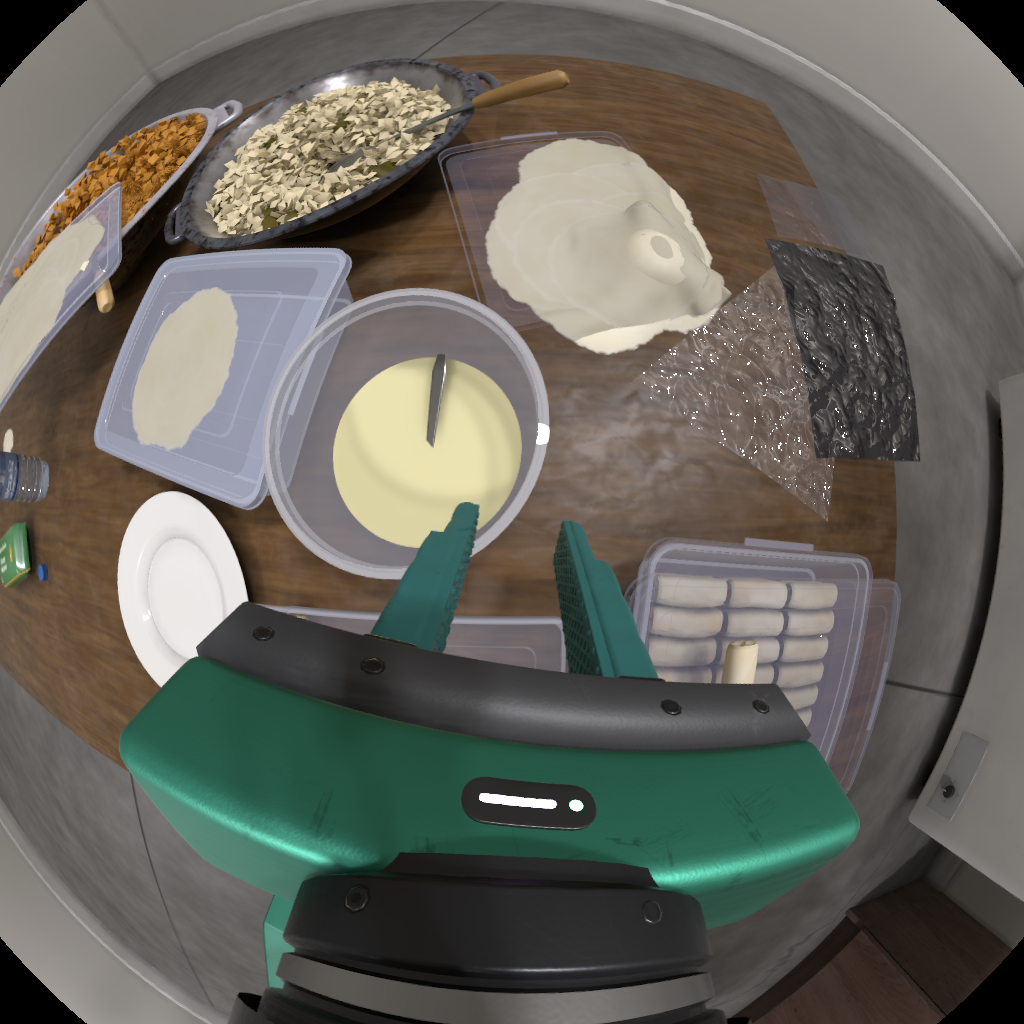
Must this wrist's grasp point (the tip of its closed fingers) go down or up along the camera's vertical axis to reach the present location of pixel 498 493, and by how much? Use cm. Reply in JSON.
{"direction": "up", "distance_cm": 2.8}

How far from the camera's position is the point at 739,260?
39.5cm

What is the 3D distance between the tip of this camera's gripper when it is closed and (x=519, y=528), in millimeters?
175

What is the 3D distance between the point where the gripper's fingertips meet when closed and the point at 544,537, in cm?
17.7

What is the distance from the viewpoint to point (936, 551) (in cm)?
37.4

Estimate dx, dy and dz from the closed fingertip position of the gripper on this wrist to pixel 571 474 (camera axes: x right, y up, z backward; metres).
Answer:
(0.055, 0.047, -0.176)

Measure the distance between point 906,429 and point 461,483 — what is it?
0.644 meters

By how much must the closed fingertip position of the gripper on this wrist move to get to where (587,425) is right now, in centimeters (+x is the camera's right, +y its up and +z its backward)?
(7.2, 9.7, -17.8)

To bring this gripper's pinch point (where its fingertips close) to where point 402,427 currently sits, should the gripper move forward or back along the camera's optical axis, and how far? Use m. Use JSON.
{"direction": "forward", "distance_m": 0.153}

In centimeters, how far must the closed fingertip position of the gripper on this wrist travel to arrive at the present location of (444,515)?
16.2

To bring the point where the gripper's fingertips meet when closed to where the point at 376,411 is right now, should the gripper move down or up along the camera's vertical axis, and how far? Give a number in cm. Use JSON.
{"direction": "up", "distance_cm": 10.7}

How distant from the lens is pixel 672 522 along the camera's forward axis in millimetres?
381

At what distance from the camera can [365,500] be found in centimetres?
35.8

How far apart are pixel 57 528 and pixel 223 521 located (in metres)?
0.498

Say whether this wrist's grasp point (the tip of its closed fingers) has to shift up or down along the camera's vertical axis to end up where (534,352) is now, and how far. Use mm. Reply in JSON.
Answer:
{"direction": "up", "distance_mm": 175}

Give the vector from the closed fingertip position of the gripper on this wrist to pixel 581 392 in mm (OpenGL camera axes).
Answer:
(67, 131, -180)

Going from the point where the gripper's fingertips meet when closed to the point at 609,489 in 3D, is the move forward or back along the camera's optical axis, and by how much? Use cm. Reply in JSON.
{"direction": "forward", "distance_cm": 17.5}

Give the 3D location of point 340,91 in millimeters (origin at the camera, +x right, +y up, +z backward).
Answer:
(-253, 621, -315)

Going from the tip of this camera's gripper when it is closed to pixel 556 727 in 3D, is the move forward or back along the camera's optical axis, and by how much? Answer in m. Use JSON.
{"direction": "back", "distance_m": 0.146}

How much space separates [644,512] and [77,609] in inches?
35.47
